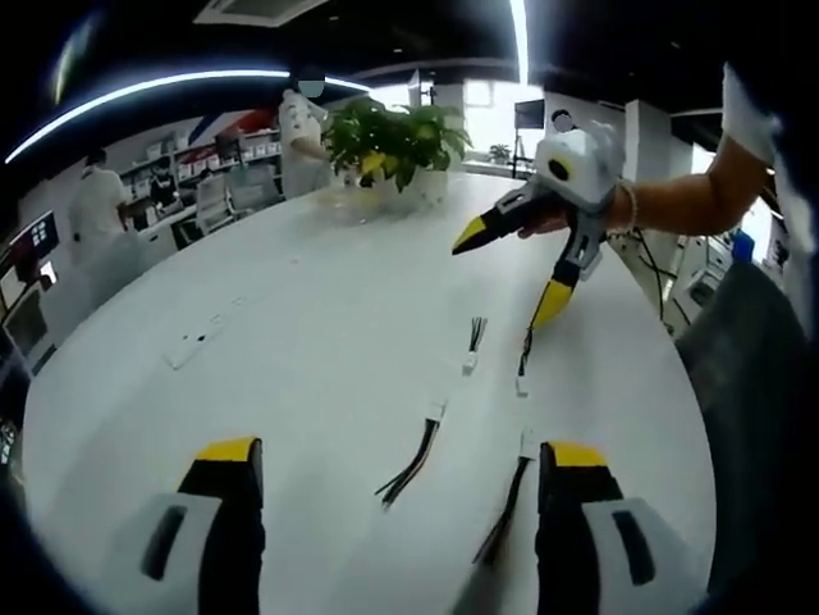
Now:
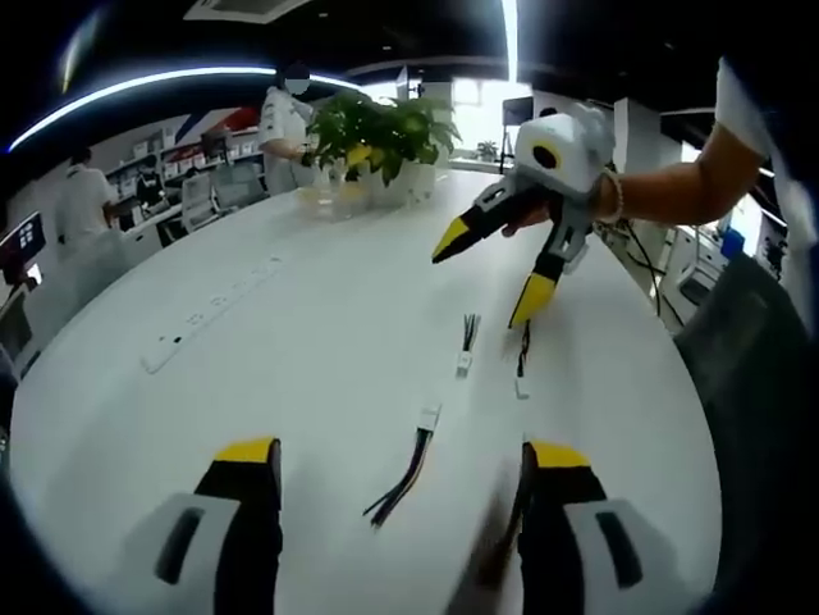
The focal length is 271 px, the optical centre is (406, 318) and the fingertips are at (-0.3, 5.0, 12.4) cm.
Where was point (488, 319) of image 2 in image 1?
[495, 322]
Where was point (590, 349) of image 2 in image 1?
[600, 352]
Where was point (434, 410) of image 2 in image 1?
[441, 404]
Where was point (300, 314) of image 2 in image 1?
[320, 314]
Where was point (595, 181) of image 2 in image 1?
[608, 193]
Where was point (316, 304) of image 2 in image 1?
[336, 305]
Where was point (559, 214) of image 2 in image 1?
[575, 223]
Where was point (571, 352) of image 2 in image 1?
[582, 355]
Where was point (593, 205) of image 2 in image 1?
[606, 216]
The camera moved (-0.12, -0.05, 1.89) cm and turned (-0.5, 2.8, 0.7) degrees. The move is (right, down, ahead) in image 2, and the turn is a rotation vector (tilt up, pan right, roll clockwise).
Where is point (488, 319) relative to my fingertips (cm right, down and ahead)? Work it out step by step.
Same point in image 1: (495, 322)
Lens distortion: small
With the camera's turn undone = (495, 322) rotated by (0.5, -2.8, -0.7) degrees = (481, 319)
Parallax in x = 481 - 488 = -7 px, too small to triangulate
Depth by eye ~ 26.2 cm
Right of the camera ~ 8.1 cm
Down from the camera ~ 0.1 cm
Offset = (right, down, depth) - fingertips = (8.1, 0.1, 26.2) - (-0.3, 5.0, 12.4) = (8.4, -4.9, 13.8) cm
Between the fingers? no
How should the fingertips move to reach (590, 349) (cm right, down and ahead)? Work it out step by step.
Same point in image 1: (600, 352)
Lens distortion: too large to triangulate
Depth by eye ~ 22.2 cm
Right of the camera ~ 18.2 cm
Down from the camera ~ 3.0 cm
Offset = (right, down, depth) - fingertips = (18.2, 3.0, 22.2) - (-0.3, 5.0, 12.4) = (18.5, -2.0, 9.8) cm
Between the fingers? no
